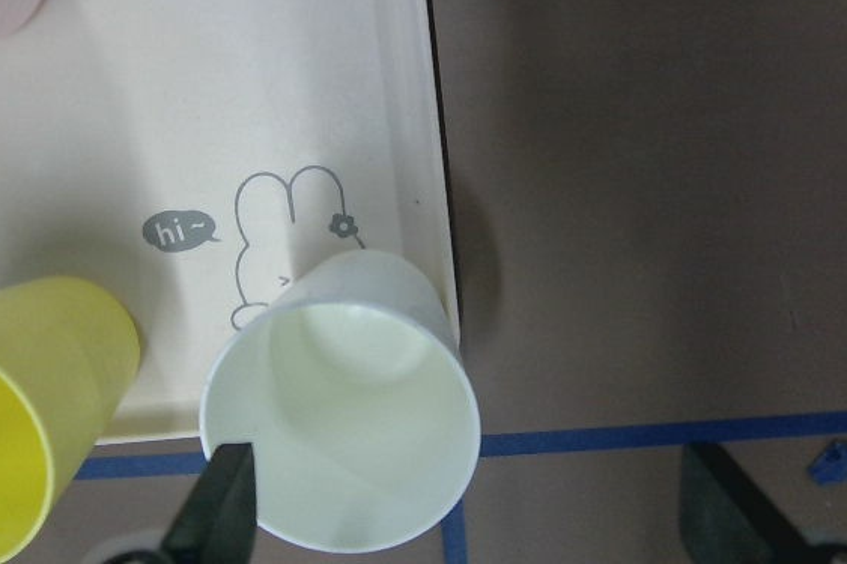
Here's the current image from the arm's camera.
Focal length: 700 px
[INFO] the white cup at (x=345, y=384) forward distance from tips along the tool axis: 11.4 cm
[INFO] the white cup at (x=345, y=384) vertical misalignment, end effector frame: 2.6 cm down
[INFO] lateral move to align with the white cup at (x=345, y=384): 4.3 cm left
